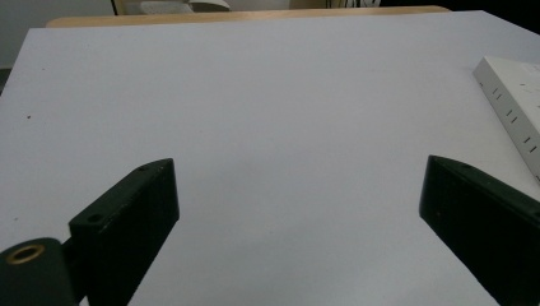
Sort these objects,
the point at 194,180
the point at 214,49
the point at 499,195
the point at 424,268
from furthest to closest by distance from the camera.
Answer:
the point at 214,49 → the point at 194,180 → the point at 424,268 → the point at 499,195

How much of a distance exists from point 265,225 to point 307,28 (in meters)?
0.341

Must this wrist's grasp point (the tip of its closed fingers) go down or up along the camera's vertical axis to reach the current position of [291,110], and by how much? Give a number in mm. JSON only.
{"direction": "up", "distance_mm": 49}

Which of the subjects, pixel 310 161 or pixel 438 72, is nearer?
pixel 310 161

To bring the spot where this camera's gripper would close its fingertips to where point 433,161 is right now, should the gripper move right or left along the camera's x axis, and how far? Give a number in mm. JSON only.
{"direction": "right", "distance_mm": 46}

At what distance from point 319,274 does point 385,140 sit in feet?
0.468

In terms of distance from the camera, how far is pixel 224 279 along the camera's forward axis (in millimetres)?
151

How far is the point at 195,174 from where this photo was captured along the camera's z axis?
20.2cm

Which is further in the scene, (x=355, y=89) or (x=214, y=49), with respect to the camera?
(x=214, y=49)

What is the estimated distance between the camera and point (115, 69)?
0.951ft

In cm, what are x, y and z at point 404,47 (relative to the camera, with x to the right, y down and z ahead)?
(19.8, -15.5, 40.5)

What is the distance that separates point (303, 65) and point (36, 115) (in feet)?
0.882

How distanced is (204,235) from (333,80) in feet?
0.743

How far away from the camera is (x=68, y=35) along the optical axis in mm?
332

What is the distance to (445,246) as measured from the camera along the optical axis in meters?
0.178

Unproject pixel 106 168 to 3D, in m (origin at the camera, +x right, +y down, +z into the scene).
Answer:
(-0.117, 0.011, 0.197)

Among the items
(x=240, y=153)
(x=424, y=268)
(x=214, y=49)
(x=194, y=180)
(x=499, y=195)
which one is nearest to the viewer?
(x=499, y=195)

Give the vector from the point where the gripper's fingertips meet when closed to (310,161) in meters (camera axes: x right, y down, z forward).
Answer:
(0.022, -0.001, 0.108)

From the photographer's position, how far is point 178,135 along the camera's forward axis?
22.8 centimetres

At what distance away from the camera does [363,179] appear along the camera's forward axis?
0.214 m

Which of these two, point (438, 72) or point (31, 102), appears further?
point (438, 72)

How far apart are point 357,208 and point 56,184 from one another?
8.09 inches

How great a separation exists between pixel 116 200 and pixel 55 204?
148 mm

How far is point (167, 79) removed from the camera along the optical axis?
11.23 inches

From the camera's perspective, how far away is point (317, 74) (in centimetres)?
32.2

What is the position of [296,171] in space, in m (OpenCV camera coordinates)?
(0.020, 0.014, 0.213)

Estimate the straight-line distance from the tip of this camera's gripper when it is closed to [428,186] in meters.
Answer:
0.049
